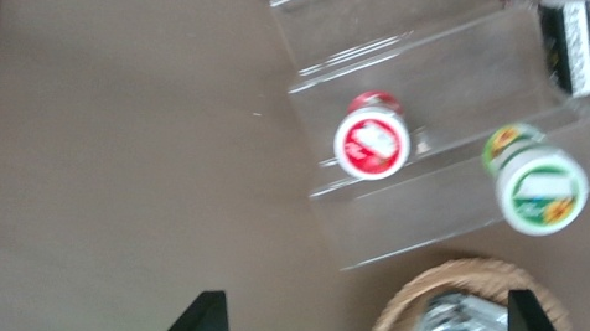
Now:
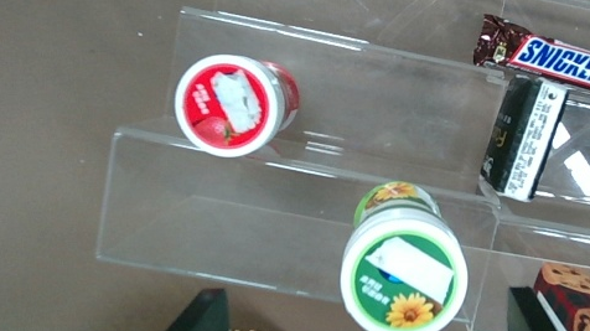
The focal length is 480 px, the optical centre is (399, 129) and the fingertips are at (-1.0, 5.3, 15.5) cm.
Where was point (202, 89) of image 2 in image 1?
[352, 145]
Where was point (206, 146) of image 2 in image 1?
[374, 176]
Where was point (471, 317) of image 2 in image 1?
out of view
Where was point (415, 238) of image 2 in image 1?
[538, 171]
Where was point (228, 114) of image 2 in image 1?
[377, 150]
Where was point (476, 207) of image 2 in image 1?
[561, 115]
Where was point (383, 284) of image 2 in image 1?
[532, 205]
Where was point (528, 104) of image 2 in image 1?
[561, 28]
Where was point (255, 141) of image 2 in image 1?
[401, 156]
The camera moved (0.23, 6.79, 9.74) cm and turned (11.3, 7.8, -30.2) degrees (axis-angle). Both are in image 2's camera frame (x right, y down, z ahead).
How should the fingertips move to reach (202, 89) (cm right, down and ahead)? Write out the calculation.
Match in image 1: (352, 145)
Lens distortion: small
Without the rotation = (352, 145) rotated by (-11.3, -7.8, 30.2) degrees = (259, 194)
Disparity in y = 194 − 89 = 105 px
Pixels from centre = 194 − 129 = 65 px
Depth = (focal length × move down − pixels from centre × move ahead) / disparity = (480 × 6.79 − 65 × 9.74) / 105 = (3259.2 − 633.1) / 105 = 2626.1 / 105 = 25.0 cm
Right of the camera = (x − centre x) × depth / focal length = (202 − 399) × 25.0 / 480 = -10.3 cm
Down from the camera = (y − centre y) × depth / focal length = (89 − 129) × 25.0 / 480 = -2.1 cm
Offset = (right, down, depth) − fingertips = (-10.3, -2.1, 25.0) − (-1.0, 5.3, 15.5) = (-9.3, -7.4, 9.5) cm
If I closed now, would that point be between the fingertips? no
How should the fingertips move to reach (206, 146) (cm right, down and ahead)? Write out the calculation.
Match in image 1: (374, 176)
Lens distortion: small
Without the rotation = (374, 176) rotated by (-11.3, -7.8, 30.2) degrees = (261, 234)
Disparity in y = 234 − 146 = 88 px
Pixels from centre = 234 − 129 = 105 px
Depth = (focal length × move down − pixels from centre × move ahead) / disparity = (480 × 6.79 − 105 × 9.74) / 88 = (3259.2 − 1022.7) / 88 = 2236.5 / 88 = 25.4 cm
Right of the camera = (x − centre x) × depth / focal length = (206 − 399) × 25.4 / 480 = -10.2 cm
Down from the camera = (y − centre y) × depth / focal length = (146 − 129) × 25.4 / 480 = 0.9 cm
Offset = (right, down, depth) − fingertips = (-10.2, 0.9, 25.4) − (-1.0, 5.3, 15.5) = (-9.2, -4.4, 9.9) cm
If I closed now, would that point be between the fingertips? no
